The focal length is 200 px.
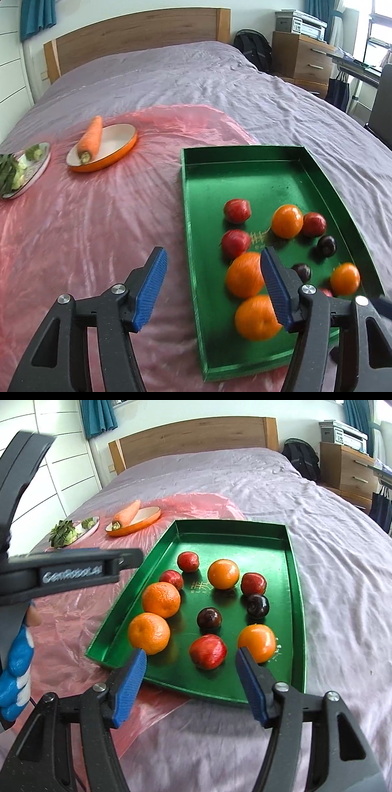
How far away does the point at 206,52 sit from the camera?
103.9 centimetres

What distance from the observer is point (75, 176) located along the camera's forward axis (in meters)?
0.336

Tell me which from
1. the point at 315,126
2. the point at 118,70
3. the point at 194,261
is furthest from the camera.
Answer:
the point at 118,70

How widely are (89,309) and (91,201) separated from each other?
0.807ft

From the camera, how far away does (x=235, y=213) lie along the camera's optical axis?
0.226 m

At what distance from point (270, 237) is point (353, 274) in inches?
4.53

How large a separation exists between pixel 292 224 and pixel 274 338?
129 millimetres

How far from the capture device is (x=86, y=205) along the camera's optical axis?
272 millimetres

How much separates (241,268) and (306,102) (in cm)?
65.1

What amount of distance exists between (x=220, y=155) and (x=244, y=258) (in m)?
0.190

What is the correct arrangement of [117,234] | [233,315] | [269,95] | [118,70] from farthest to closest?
[118,70], [269,95], [117,234], [233,315]

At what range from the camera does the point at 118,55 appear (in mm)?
1014

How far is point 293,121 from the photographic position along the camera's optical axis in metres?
0.440

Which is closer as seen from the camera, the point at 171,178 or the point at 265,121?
the point at 171,178

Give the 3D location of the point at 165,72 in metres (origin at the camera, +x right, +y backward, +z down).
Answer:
(-0.166, -0.835, -0.618)

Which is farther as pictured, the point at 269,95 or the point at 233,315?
the point at 269,95

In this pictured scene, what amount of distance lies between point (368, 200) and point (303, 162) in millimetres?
147

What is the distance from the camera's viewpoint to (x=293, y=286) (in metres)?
0.073

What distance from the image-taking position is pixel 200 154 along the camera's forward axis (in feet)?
1.021

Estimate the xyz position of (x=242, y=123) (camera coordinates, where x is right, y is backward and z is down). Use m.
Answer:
(0.109, -0.435, -0.174)

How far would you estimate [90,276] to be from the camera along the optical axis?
196mm

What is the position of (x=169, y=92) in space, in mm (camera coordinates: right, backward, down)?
(-98, -615, -361)
